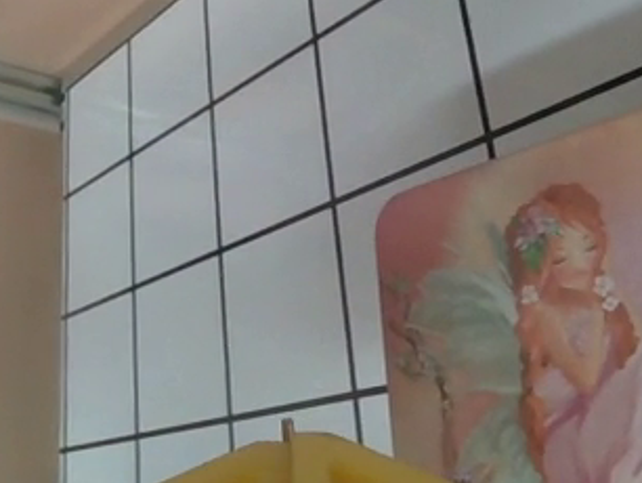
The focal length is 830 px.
viewer distance to the spot at pixel <458, 177>: 278 mm.
depth reading for the spot at pixel <567, 265>: 245 mm.
depth at the spot at pixel <485, 204>: 268 mm.
the spot at pixel <185, 32> z distance from camera: 574 mm.
the spot at pixel <301, 240> camera range: 458 mm.
